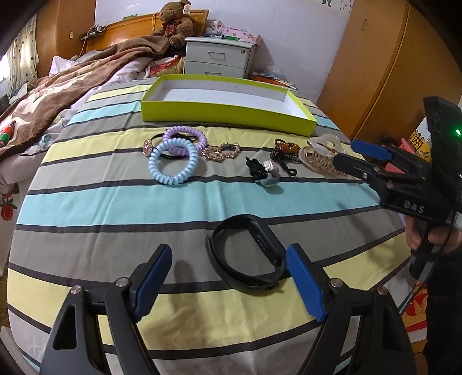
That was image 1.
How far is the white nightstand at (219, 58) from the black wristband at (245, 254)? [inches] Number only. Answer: 43.5
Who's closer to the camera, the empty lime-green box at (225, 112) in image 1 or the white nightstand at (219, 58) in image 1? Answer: empty lime-green box
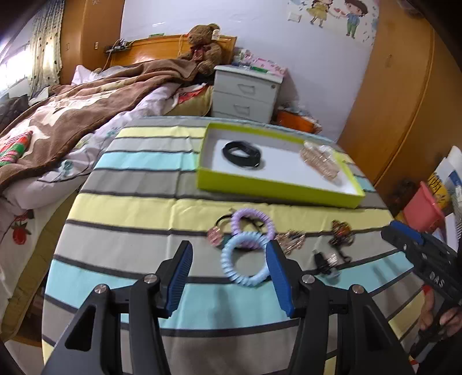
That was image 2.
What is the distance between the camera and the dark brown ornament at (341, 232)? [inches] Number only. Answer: 8.1
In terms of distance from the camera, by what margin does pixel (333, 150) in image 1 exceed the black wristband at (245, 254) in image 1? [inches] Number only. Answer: 2.5
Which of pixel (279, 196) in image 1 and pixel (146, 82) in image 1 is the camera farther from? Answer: pixel (146, 82) in image 1
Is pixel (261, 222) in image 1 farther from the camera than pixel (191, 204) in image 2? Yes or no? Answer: no
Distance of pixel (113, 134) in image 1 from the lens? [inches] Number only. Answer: 8.0
